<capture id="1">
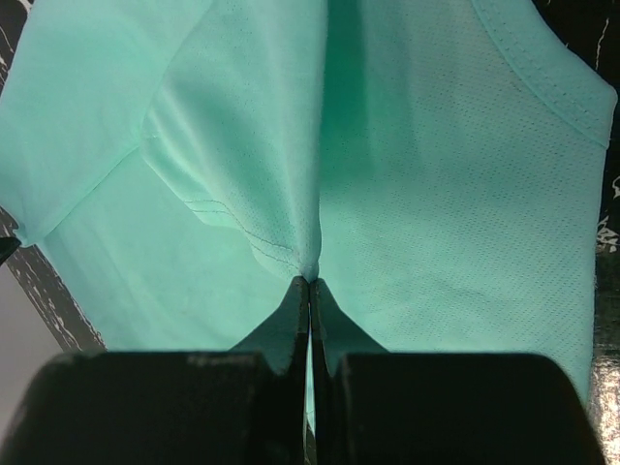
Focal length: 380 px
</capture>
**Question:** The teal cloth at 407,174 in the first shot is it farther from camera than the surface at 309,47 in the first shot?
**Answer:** yes

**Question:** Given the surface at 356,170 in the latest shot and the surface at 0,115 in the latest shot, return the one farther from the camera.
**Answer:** the surface at 0,115 in the latest shot

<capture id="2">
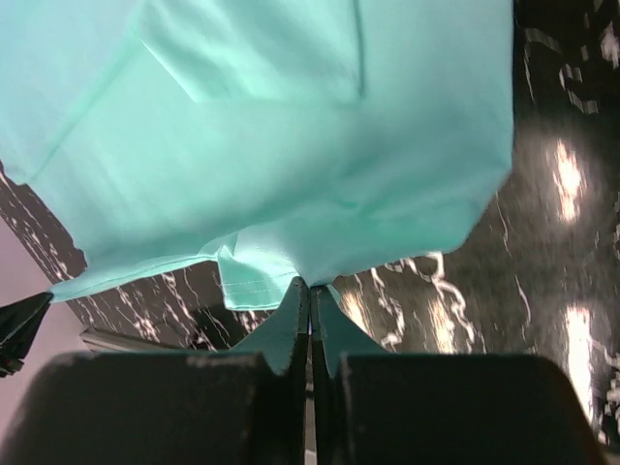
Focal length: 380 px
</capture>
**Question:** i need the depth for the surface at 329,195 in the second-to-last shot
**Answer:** 196 mm

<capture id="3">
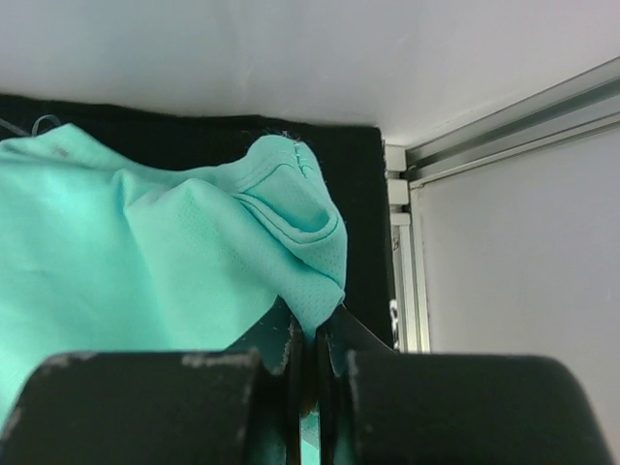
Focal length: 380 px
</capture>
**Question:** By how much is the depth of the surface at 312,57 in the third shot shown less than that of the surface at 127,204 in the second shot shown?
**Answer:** 233 mm

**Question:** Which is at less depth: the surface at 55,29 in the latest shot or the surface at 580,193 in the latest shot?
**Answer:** the surface at 55,29 in the latest shot

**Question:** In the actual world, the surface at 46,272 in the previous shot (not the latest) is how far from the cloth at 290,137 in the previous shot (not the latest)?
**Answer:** 637 mm

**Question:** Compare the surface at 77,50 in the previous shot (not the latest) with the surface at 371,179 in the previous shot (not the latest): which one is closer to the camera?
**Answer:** the surface at 371,179 in the previous shot (not the latest)

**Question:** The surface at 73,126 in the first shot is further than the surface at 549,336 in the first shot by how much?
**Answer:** 143 mm

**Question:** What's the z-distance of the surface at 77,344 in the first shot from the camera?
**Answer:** 629 mm

